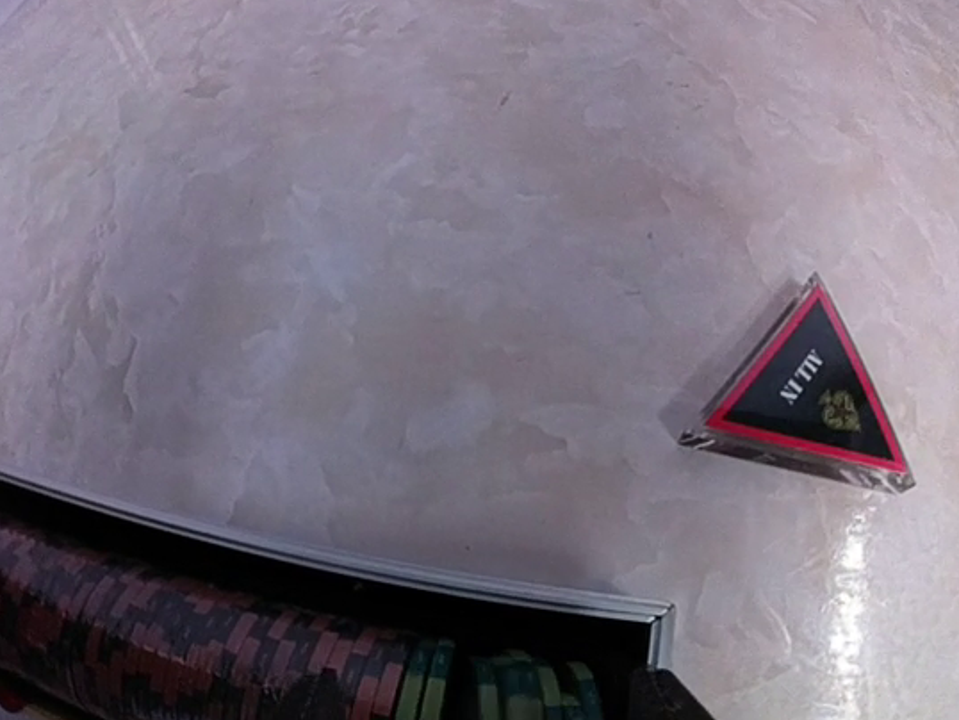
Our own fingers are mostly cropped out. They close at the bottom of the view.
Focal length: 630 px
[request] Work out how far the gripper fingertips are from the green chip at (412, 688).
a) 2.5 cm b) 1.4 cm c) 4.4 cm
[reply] b
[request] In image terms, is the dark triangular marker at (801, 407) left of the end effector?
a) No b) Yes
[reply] a
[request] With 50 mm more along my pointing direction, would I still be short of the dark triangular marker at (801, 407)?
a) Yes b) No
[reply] a
